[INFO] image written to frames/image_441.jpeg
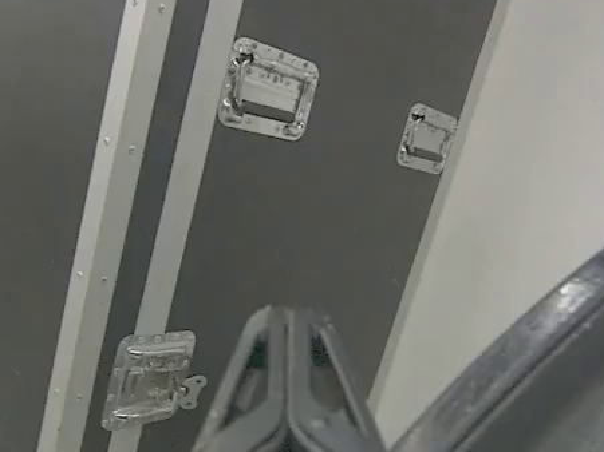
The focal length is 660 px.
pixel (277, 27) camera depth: 30.7 inches
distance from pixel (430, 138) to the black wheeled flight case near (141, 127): 21.8 inches
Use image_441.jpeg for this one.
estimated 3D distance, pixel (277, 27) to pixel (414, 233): 19.8 inches
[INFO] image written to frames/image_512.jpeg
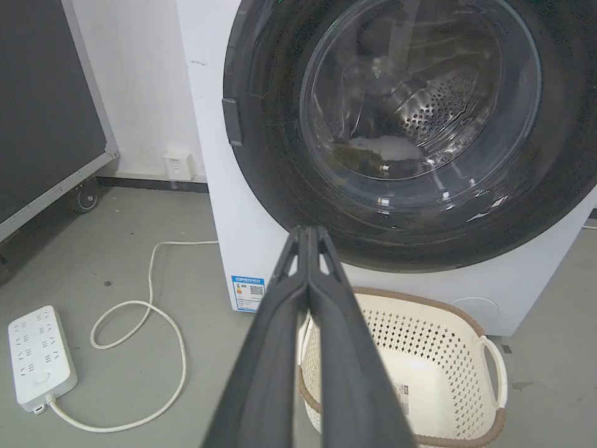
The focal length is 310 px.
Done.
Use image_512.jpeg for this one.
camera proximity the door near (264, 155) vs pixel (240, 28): pixel (240, 28)
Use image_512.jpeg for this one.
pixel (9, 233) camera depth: 30.8 inches
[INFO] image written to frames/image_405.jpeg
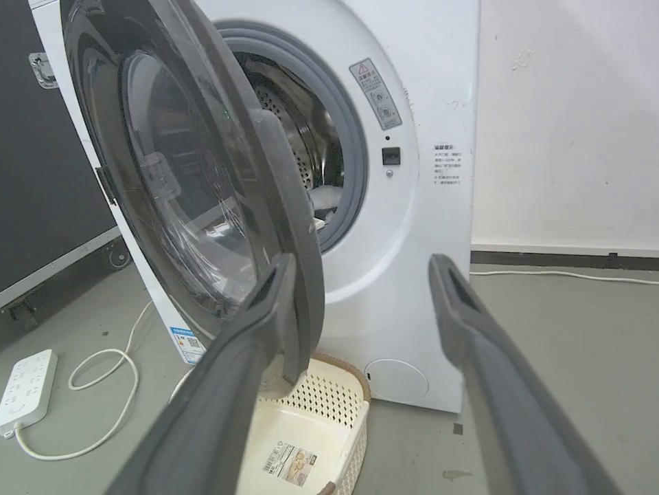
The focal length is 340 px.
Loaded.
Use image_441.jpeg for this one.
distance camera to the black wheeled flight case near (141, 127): 27.1 inches
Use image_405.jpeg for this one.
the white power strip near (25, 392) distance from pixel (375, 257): 36.1 inches
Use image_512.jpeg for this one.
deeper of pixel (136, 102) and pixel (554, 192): pixel (136, 102)
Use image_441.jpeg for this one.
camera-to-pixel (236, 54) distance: 29.5 inches
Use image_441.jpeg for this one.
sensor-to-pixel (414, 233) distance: 45.6 inches
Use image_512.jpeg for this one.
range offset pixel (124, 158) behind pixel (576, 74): 34.6 inches
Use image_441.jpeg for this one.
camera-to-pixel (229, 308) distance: 34.9 inches
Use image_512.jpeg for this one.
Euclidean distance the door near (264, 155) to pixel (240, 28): 6.2 inches
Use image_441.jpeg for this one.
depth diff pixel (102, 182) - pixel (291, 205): -8.7 inches
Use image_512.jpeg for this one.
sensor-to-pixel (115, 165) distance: 47.7 inches
